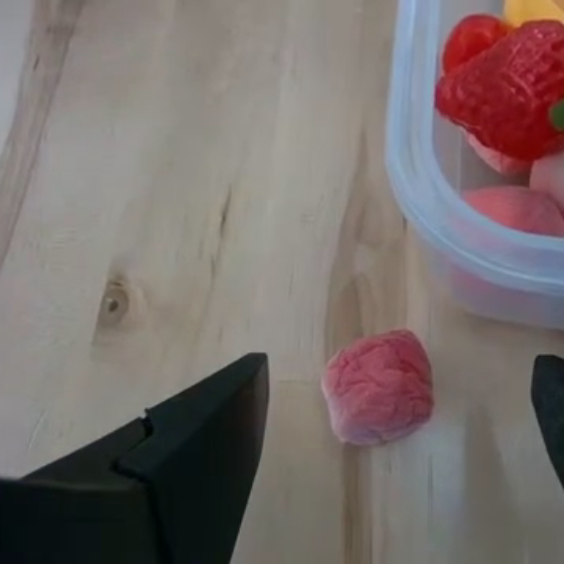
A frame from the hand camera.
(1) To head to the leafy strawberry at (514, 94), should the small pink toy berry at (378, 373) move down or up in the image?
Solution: up
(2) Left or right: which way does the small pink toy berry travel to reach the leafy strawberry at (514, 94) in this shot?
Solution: right
